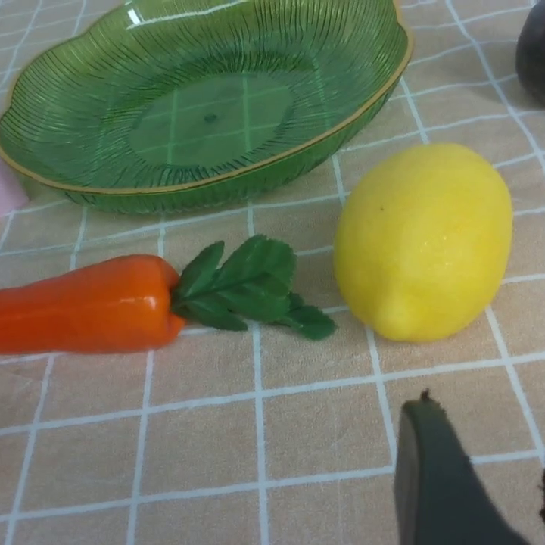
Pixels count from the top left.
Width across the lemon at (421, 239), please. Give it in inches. 2.5 in wide.
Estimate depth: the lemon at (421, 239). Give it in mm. Approximately 236 mm.
